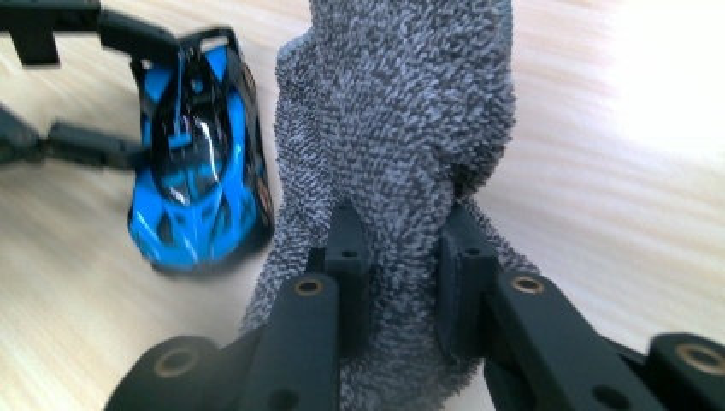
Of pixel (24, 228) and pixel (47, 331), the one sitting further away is pixel (24, 228).
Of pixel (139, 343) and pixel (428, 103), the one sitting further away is pixel (139, 343).
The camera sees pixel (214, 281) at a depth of 18.4 cm.
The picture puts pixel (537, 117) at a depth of 20.0 cm.
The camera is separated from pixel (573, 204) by 17.5 cm.
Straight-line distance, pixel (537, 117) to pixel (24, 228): 30.2 cm.
